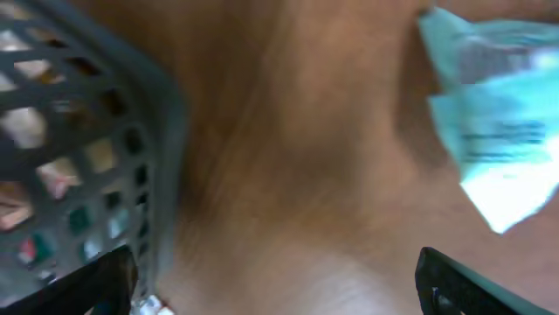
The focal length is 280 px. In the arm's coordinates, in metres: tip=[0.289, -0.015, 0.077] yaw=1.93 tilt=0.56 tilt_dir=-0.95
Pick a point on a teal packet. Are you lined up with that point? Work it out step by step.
Teal packet: pixel (498, 131)
Going straight down, the gripper lands at: (359, 147)
Error right in the picture ~ 0.050 m
Error up in the picture ~ 0.041 m
Picture right, in the arm's axes = (cos(yaw), sin(yaw)) = (cos(1.93), sin(1.93)) = (-0.352, 0.936)
Picture up, in the arm's axes = (-sin(yaw), cos(yaw)) = (-0.936, -0.352)
Move = error right * picture right + error up * picture up = 0.050 * (-0.352, 0.936) + 0.041 * (-0.936, -0.352) = (-0.056, 0.032) m
Goal = tip + move = (0.289, -0.015) + (-0.056, 0.032) = (0.233, 0.017) m
Length of the move = sqrt((-0.056)**2 + 0.032**2) = 0.064 m
Lined up (within 0.02 m)? 0.064 >= 0.02, so no
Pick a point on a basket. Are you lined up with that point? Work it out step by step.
Basket: pixel (79, 131)
Going straight down, the gripper lands at: (359, 147)
Error right in the picture ~ -0.126 m
Error up in the picture ~ 0.012 m
Picture right, in the arm's axes = (cos(yaw), sin(yaw)) = (cos(1.93), sin(1.93)) = (-0.352, 0.936)
Picture up, in the arm's axes = (-sin(yaw), cos(yaw)) = (-0.936, -0.352)
Move = error right * picture right + error up * picture up = -0.126 * (-0.352, 0.936) + 0.012 * (-0.936, -0.352) = (0.033, -0.122) m
Goal = tip + move = (0.289, -0.015) + (0.033, -0.122) = (0.322, -0.137) m
Length of the move = sqrt(0.033**2 + (-0.122)**2) = 0.126 m
Lined up (within 0.02 m)? 0.126 >= 0.02, so no
